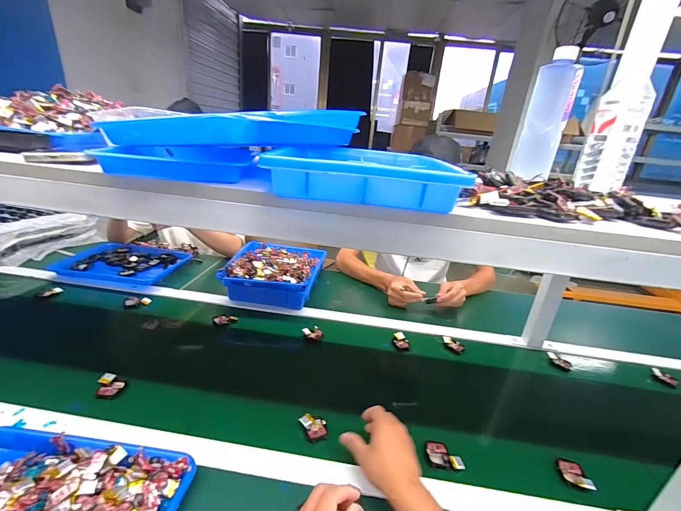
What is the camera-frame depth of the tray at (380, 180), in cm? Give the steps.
Edge pixels: (257, 162), (475, 184)
True size across the line of sight ~ 30.7 cm
Size in pixels = sqrt((475 - 257)**2 + (184 - 162)**2) = 219 px
Focal length ~ 320 px
Depth = focal length * true size / size in pixels = 320 * 30.7 / 219 = 44.9 cm
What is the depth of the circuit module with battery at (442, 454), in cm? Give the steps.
Edge pixels: (425, 442), (465, 469)
True size across the line of sight ~ 8.1 cm
Size in pixels = sqrt((465 - 425)**2 + (469 - 442)**2) = 48 px
Depth = focal length * true size / size in pixels = 320 * 8.1 / 48 = 54.0 cm
